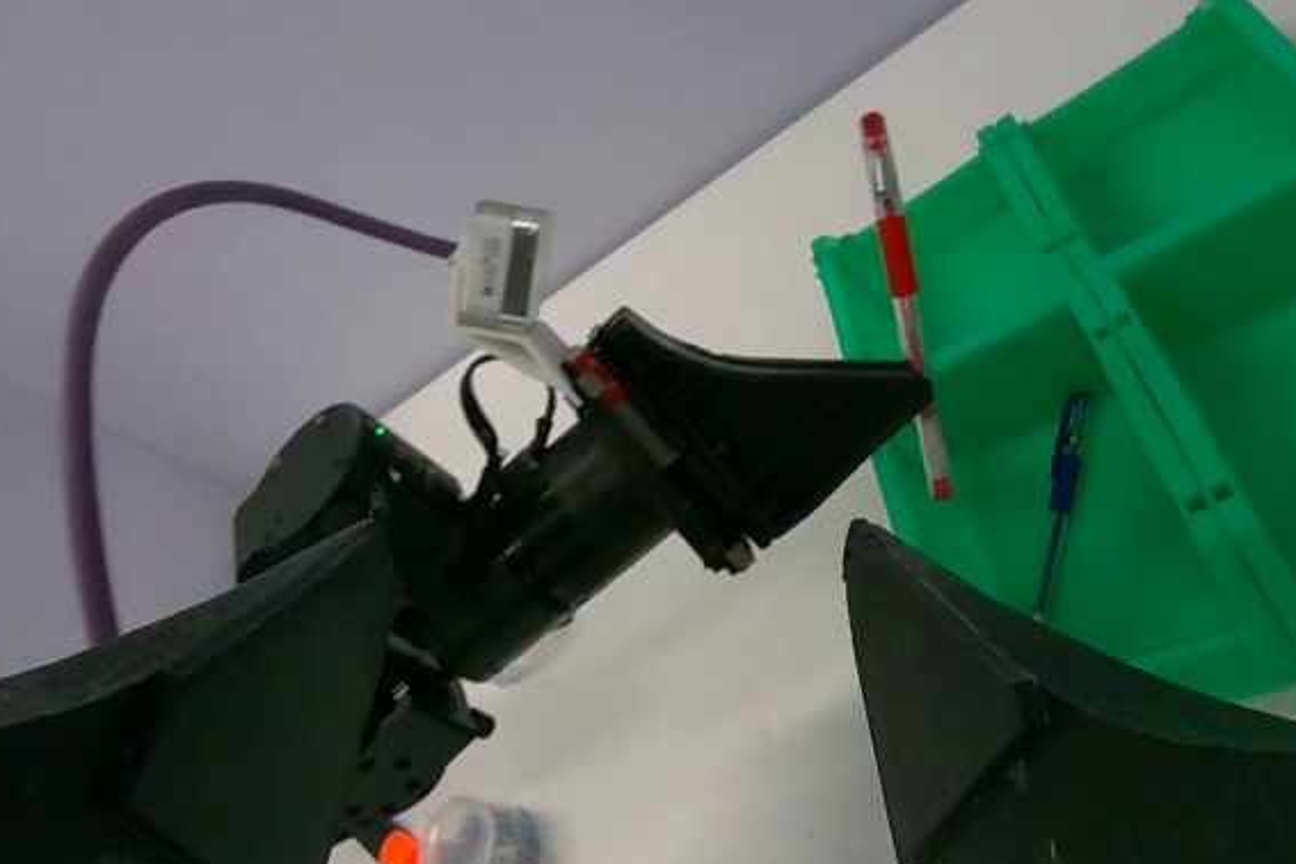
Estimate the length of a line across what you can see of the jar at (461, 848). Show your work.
Real size ~ 7.5 cm
Edge pixels: (420, 846), (539, 853)
Size in pixels = sqrt((539 - 420)**2 + (853 - 846)**2) = 119 px
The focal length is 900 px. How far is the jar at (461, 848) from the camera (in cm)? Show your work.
Depth = focal length * real size / size in pixels = 900 * 7.5 / 119 = 56.7 cm
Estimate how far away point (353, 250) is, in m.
0.865
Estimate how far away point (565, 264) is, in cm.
89.3
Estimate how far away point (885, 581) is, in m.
0.124
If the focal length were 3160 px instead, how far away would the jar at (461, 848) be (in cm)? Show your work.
Depth = focal length * real size / size in pixels = 3160 * 7.5 / 119 = 199.2 cm
